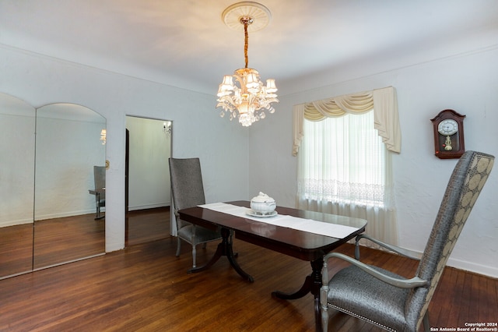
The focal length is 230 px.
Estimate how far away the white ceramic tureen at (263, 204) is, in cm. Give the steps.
Edge pixels: (250, 203), (276, 203)
Actual size ≈ 25.5 cm
Apparent size = 276 − 250 = 26 px
Distance = focal length × actual size / apparent size = 230 × 25.5 / 26 = 225.6 cm
